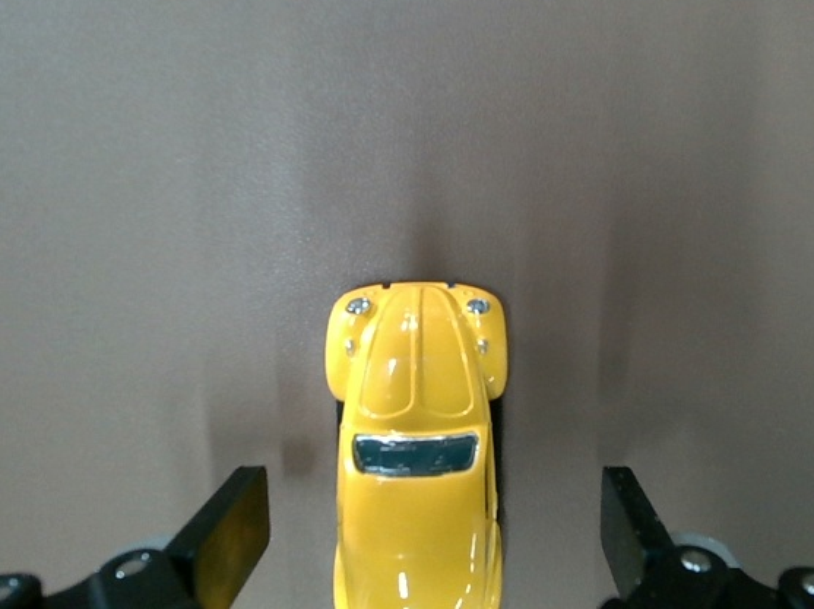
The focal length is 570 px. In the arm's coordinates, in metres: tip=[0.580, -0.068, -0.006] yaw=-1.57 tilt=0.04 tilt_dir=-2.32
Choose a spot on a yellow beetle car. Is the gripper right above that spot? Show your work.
Yellow beetle car: pixel (420, 456)
Where the gripper would land: (436, 478)
Offset right in the picture ≈ -0.003 m
Offset up in the picture ≈ 0.019 m
Picture right, in the arm's axes = (cos(yaw), sin(yaw)) = (cos(-1.57), sin(-1.57)) = (0.001, -1.000)
Picture up, in the arm's axes = (-sin(yaw), cos(yaw)) = (1.000, 0.001)
Move = offset right × picture right + offset up × picture up = -0.003 × (0.001, -1.000) + 0.019 × (1.000, 0.001) = (0.019, 0.003) m
New position = tip + move = (0.580, -0.068) + (0.019, 0.003) = (0.599, -0.065) m
Length of the move = √(0.019² + 0.003²) = 0.019 m
Lined up (within 0.02 m)? 0.019 < 0.02, so yes
